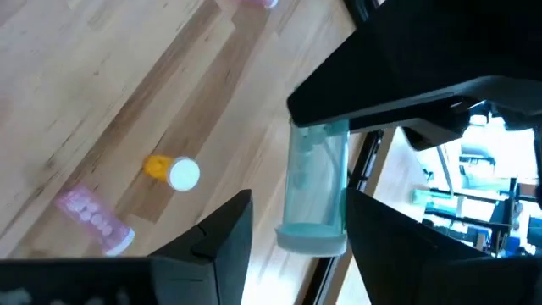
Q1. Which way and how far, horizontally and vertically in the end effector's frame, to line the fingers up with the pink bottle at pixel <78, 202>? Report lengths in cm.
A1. Move the gripper 17.0 centimeters left and 5.9 centimeters down.

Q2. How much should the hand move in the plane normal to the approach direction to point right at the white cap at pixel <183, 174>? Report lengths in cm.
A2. The sideways and vertical offset from the gripper's axis to the white cap at pixel <183, 174> is 8.6 centimeters left and 3.9 centimeters down.

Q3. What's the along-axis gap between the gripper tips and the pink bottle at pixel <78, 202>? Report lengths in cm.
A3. 9.4 centimeters forward.

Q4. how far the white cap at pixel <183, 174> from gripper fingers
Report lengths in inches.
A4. 5.6 inches from the fingertips.

